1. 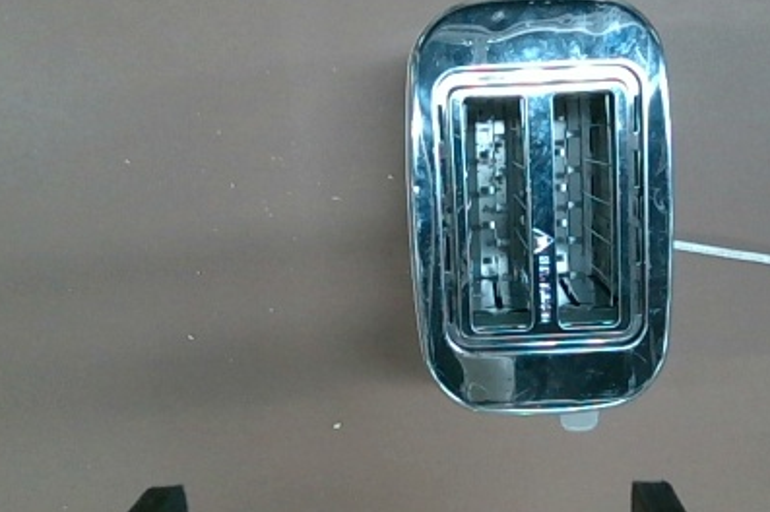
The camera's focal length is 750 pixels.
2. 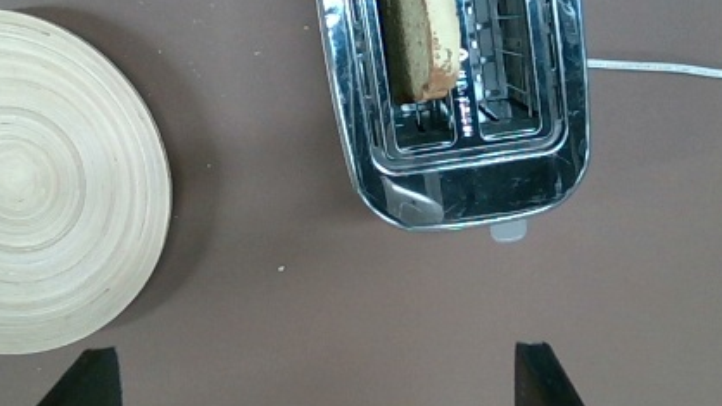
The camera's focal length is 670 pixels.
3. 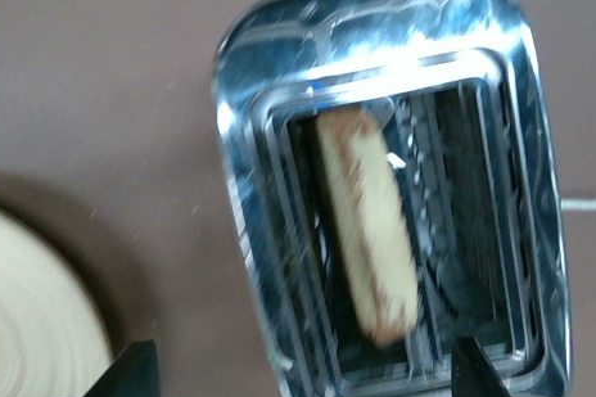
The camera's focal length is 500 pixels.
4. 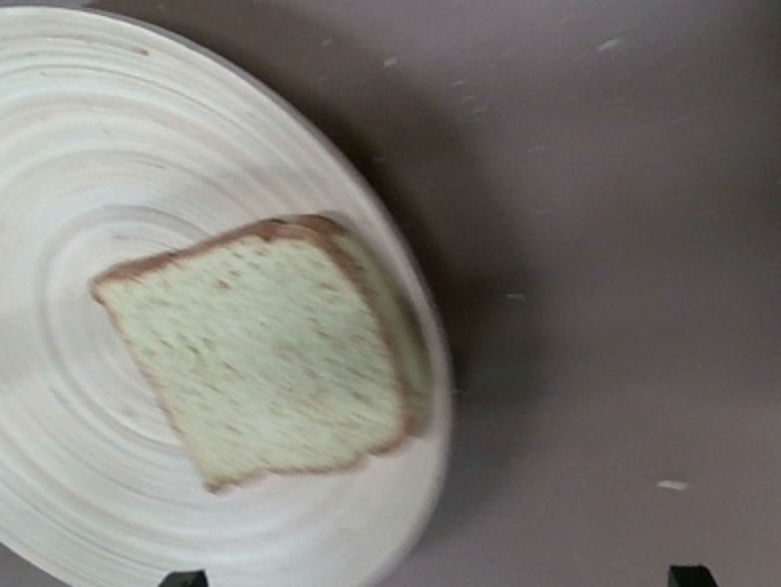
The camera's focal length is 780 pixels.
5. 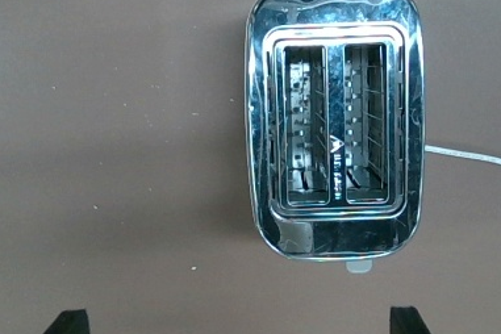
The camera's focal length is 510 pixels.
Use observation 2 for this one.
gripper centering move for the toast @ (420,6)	1.7 inches right / 3.7 inches up.
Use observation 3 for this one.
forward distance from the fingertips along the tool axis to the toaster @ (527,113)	2.8 inches.
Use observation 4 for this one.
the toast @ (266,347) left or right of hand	Left.
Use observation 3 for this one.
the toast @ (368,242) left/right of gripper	Right.
